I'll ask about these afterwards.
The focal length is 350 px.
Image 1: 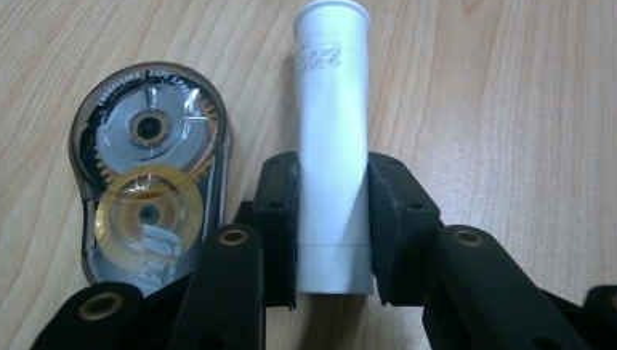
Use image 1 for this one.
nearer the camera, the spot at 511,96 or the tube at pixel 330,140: The tube at pixel 330,140
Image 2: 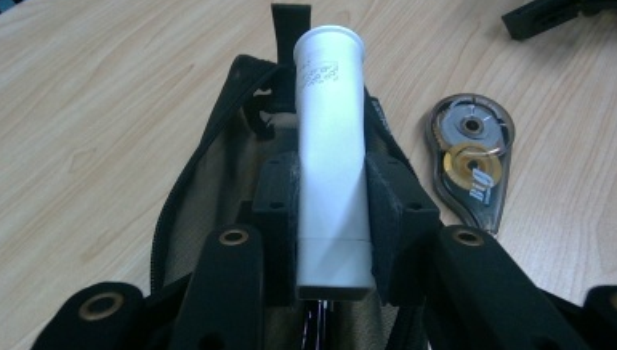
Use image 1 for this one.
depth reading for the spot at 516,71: 13.3cm
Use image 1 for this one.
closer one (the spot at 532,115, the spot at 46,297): The spot at 46,297
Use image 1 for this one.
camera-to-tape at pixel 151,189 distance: 9.9cm
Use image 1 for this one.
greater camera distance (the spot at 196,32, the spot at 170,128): The spot at 196,32
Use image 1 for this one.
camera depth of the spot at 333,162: 8.8cm
